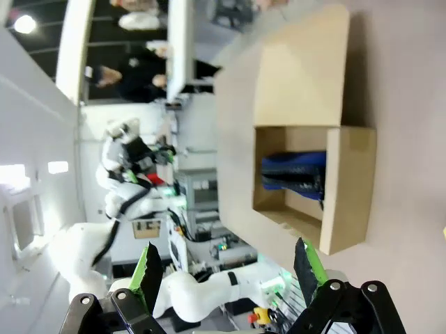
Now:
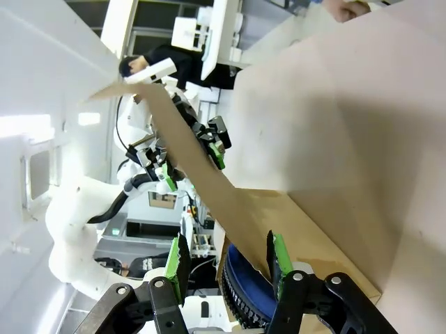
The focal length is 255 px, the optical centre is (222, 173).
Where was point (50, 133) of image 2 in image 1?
[26, 183]
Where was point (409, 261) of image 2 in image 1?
[379, 103]
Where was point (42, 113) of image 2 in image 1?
[16, 162]
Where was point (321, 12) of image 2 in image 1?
[264, 23]
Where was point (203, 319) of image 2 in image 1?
[233, 287]
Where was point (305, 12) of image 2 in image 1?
[251, 27]
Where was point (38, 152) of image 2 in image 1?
[19, 202]
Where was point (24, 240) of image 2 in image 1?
[20, 292]
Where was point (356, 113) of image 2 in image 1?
hidden
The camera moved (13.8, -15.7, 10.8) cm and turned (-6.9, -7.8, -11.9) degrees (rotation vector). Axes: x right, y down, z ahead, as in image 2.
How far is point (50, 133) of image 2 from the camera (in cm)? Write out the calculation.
Same point in image 1: (26, 183)
Lens distortion: too large to triangulate
Estimated depth ~ 253.5 cm
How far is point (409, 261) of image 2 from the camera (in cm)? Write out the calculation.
Same point in image 1: (379, 103)
Lens distortion: too large to triangulate
Estimated depth ~ 16.0 cm
